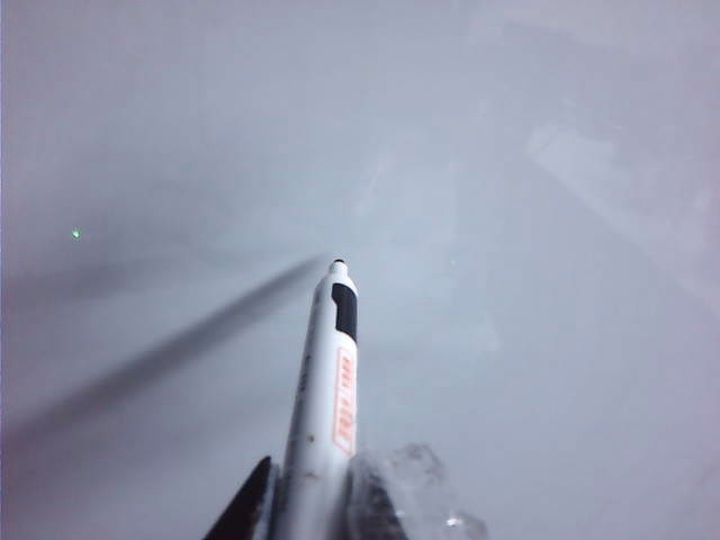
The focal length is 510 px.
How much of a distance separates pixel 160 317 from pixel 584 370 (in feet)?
0.650

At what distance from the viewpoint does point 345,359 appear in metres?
0.129

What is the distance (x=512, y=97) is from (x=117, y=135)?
0.502 ft

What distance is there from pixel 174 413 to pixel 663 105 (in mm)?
252

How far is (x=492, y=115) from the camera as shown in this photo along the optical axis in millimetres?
191

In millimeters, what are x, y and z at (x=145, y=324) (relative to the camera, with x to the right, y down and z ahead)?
(-102, 26, 237)

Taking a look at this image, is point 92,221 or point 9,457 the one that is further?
point 9,457

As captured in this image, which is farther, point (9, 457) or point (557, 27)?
point (9, 457)

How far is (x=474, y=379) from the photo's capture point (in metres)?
0.247

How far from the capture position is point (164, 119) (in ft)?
0.657

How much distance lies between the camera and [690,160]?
0.633ft

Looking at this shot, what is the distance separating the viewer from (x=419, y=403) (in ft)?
0.841

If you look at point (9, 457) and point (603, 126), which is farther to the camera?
point (9, 457)

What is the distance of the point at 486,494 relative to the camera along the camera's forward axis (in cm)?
28.3

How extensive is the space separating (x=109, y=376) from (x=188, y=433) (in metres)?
0.048

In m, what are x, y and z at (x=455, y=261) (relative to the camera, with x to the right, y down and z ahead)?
(0.038, -0.003, 0.219)

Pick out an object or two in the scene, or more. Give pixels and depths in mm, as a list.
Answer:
- glossy whiteboard (541, 225): 209 mm
- slim white marker pen (325, 384): 116 mm

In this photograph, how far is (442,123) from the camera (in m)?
0.193
